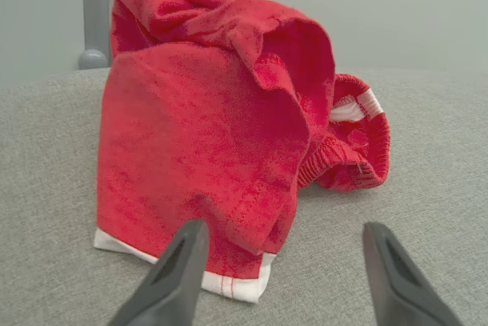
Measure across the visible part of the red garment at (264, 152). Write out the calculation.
Actual size ~ 15.8 cm
Edges: (105, 90), (356, 188)
Apparent size = sqrt((356 - 105)**2 + (188 - 90)**2) = 269 px
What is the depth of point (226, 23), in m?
0.163
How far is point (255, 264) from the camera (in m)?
0.184
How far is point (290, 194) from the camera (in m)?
0.172
